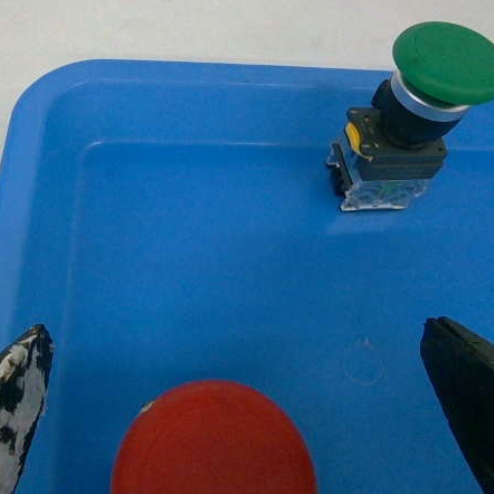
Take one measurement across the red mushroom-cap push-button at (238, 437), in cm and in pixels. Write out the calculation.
Actual size ≈ 3.2 cm
Edges: (124, 437), (301, 437)
Size in pixels = 301 - 124 = 177 px
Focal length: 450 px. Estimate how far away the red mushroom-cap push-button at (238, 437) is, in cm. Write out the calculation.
Distance from the camera = focal length · actual size / size in pixels = 450 · 3.2 / 177 = 8.1 cm
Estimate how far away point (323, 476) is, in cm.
14.5
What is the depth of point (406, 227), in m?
0.199
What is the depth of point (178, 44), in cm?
25.3
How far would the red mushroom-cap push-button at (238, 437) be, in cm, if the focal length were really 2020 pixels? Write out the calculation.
Distance from the camera = focal length · actual size / size in pixels = 2020 · 3.2 / 177 = 36.5 cm
